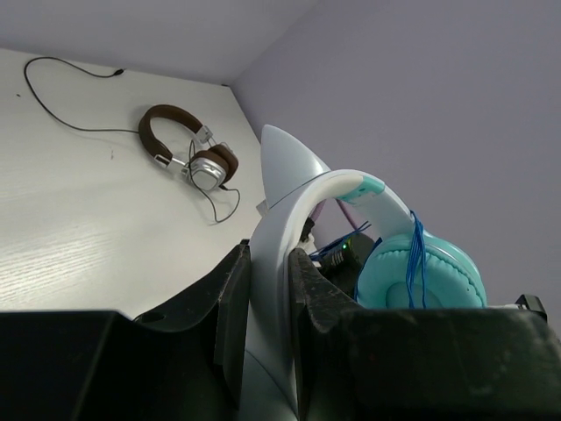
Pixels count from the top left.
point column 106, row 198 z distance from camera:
525 millimeters
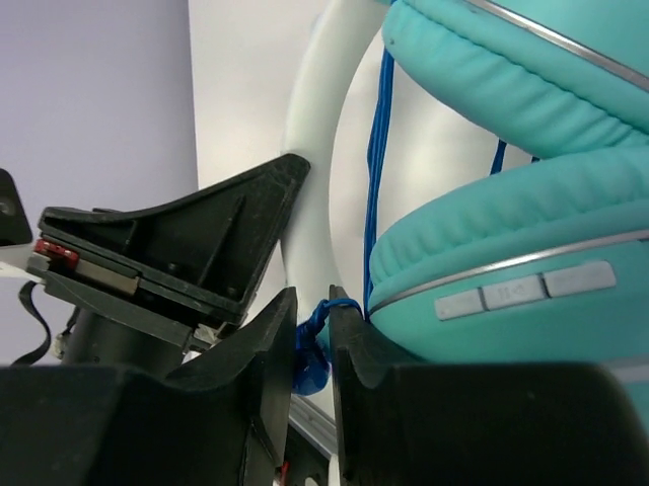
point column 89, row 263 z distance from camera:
181 millimeters
